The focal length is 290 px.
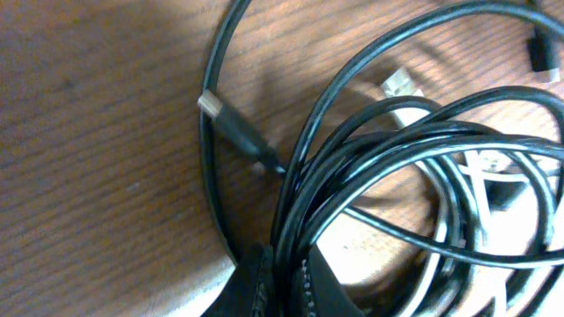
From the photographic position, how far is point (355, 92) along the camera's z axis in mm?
120

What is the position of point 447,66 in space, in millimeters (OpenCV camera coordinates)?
(79, -45, 137)

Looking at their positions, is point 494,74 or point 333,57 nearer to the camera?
point 333,57

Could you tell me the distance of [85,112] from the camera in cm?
8.9

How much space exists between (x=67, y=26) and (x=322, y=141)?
0.092 metres

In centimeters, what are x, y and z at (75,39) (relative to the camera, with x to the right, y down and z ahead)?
(-6.4, -3.7, 8.7)

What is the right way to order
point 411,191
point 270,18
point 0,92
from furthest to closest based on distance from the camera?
point 411,191, point 270,18, point 0,92

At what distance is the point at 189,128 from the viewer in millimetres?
99

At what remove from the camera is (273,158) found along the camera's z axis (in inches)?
4.17

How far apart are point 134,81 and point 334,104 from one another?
0.073 metres

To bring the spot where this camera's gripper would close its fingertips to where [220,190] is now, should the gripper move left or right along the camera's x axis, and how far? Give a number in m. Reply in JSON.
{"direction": "left", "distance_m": 0.022}

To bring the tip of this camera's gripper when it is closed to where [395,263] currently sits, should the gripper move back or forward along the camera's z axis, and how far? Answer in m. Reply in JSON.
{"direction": "forward", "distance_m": 0.035}

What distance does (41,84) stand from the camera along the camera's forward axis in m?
0.085

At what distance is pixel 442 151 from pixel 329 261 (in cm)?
6.3

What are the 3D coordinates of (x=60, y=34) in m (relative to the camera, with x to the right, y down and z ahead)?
(-0.067, -0.038, 0.085)

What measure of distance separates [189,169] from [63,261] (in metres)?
0.047

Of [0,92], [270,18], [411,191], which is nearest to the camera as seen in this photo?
[0,92]

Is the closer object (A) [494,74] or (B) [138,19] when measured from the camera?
(B) [138,19]

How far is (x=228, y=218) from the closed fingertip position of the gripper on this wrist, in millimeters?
25

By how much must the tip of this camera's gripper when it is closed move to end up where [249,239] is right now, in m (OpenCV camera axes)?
(-0.012, -0.003, 0.013)

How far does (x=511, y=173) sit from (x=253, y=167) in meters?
0.119

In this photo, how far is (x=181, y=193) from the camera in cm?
10.0

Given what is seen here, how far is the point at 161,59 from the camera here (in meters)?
0.095

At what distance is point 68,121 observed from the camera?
0.286 ft

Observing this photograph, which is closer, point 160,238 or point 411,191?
point 160,238

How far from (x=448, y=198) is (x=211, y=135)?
101 mm

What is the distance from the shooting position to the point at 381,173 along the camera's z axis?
0.086 m
